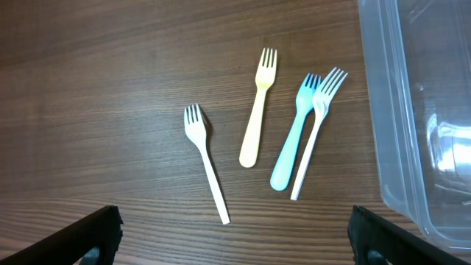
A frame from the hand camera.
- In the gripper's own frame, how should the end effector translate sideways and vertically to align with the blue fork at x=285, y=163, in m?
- The sideways and vertical offset from the gripper's axis to the blue fork at x=285, y=163 is 0.063 m to the right and 0.096 m down.
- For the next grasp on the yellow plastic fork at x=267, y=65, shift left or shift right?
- Looks like right.
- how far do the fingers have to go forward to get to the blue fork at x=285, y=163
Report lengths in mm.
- 185 mm from the fingertips.
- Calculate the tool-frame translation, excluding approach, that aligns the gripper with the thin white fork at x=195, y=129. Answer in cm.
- It's 5.4 cm to the left and 6.6 cm down.
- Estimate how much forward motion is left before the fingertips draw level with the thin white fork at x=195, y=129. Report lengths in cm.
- About 22.0 cm.
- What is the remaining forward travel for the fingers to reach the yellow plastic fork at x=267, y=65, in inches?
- It's 10.4 in.
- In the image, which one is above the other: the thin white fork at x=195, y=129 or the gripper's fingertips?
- In the image, the thin white fork at x=195, y=129 is above the gripper's fingertips.
